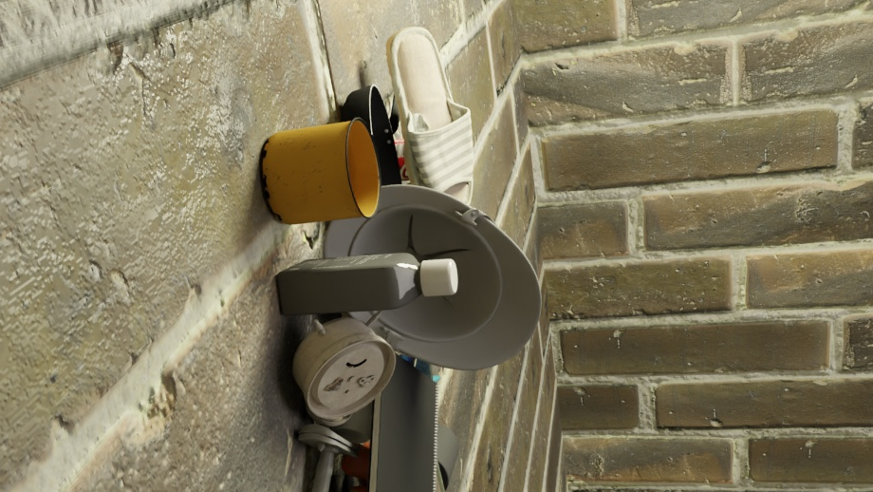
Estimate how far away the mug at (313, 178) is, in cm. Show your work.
Opposite edges: (260, 171), (379, 171)
Actual size ≈ 12.3 cm
Size in the image = 379 - 260 = 119 px
Focal length ≈ 870 px
Distance = focal length · actual size / size in the image = 870 · 12.3 / 119 = 89.9 cm
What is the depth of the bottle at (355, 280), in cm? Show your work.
Opposite edges: (277, 291), (458, 276)
Actual size ≈ 18.6 cm
Size in the image = √((458 - 277)² + (291 - 276)²) = 182 px
Distance = focal length · actual size / size in the image = 870 · 18.6 / 182 = 88.9 cm
